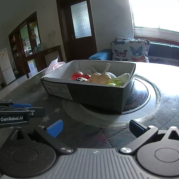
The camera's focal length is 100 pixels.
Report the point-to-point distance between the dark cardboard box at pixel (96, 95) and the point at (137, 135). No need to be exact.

6in

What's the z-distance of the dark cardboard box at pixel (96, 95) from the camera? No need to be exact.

9in

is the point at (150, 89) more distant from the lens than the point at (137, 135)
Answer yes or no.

yes

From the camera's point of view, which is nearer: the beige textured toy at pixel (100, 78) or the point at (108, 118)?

the point at (108, 118)

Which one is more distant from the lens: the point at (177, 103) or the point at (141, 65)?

the point at (141, 65)

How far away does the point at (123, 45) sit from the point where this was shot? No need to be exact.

58in

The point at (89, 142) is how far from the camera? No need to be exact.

7in

